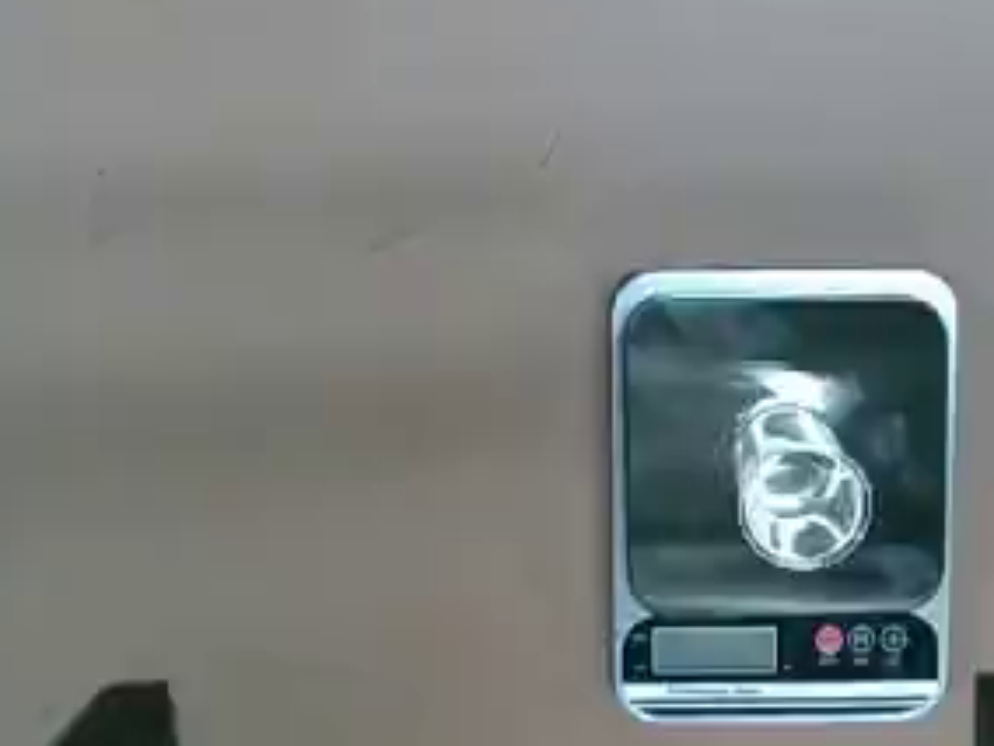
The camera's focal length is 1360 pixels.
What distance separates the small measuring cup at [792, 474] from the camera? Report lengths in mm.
About 569 millimetres.
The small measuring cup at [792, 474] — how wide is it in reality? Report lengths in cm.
About 5.3 centimetres.
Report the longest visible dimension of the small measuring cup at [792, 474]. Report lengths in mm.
About 75 millimetres.
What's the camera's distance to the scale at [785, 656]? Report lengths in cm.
About 59.1 centimetres.
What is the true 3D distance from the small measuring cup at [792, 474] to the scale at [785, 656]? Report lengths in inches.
About 3.4 inches.
